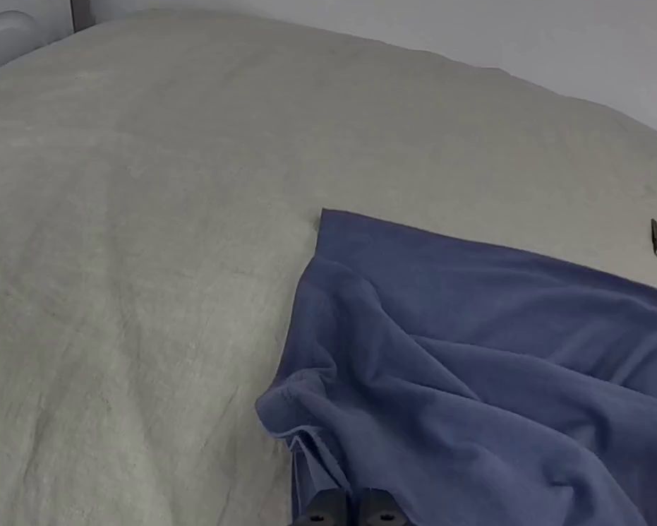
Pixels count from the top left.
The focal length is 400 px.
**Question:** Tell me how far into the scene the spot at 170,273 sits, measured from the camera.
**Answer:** ~257 millimeters

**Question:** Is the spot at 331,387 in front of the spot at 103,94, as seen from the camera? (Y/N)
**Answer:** Y

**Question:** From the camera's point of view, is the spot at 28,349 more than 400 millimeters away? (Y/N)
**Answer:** N

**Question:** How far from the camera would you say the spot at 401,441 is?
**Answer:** ~183 millimeters

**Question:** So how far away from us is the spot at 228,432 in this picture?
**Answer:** ~189 millimeters

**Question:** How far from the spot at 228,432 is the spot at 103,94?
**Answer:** ~472 millimeters

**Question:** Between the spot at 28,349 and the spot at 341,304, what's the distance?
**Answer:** ~203 millimeters

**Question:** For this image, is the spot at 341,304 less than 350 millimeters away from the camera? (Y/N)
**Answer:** Y

